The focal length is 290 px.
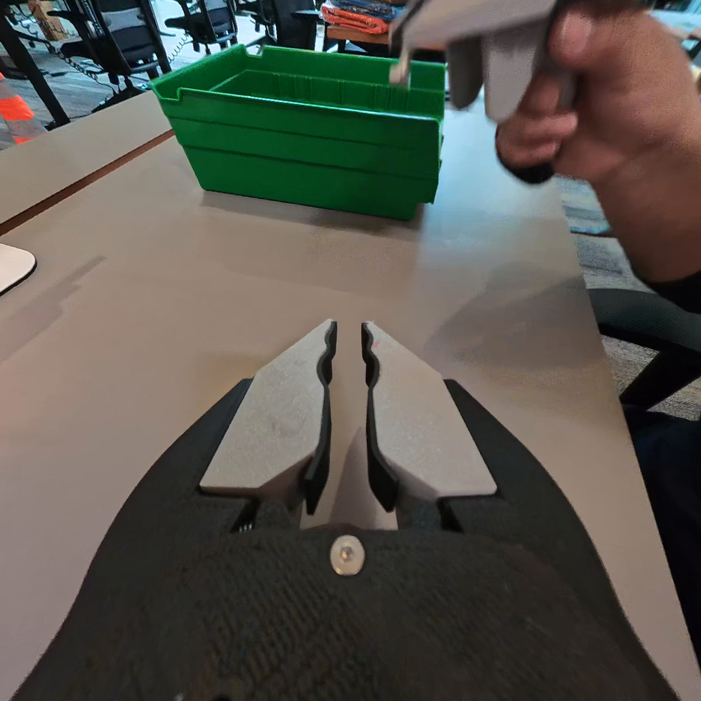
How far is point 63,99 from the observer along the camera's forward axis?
2.70 meters

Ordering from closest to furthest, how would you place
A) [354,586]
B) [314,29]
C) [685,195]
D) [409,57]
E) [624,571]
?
[354,586] → [409,57] → [624,571] → [685,195] → [314,29]

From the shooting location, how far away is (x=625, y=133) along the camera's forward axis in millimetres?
186

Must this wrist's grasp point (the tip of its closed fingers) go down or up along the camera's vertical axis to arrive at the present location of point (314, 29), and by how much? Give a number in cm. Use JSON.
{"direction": "up", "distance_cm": 179.1}

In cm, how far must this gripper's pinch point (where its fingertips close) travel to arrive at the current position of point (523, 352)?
16.7

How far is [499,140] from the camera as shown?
0.691 feet

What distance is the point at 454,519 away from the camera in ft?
0.20

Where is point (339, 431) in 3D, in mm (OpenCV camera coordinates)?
(-7, 53, 195)

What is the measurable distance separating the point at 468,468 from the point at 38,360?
0.976 feet

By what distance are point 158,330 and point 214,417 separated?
198mm

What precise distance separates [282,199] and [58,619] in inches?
15.03

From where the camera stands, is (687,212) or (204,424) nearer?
(204,424)

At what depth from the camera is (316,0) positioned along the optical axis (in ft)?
7.98

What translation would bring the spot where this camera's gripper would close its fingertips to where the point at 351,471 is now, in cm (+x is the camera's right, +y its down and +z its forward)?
(0.1, 8.9, 2.8)

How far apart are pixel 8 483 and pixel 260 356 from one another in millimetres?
156

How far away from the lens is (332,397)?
20.9 cm

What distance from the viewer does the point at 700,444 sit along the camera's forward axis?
257 millimetres

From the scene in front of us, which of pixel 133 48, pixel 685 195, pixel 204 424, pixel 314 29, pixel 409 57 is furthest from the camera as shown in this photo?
pixel 133 48

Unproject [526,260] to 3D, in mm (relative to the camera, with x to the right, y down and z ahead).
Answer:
(187, -96, 312)

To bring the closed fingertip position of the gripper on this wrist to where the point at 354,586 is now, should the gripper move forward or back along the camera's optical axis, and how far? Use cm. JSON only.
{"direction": "back", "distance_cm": 10.6}

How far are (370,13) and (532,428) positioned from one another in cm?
172.9

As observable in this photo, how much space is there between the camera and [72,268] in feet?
0.91

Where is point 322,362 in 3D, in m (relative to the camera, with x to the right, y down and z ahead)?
(-0.010, 0.004, 0.104)

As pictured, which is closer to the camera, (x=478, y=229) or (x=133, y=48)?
(x=478, y=229)

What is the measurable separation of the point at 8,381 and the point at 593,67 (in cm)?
41.0

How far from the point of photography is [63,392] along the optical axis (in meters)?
0.20

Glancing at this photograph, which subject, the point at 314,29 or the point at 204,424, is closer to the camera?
the point at 204,424
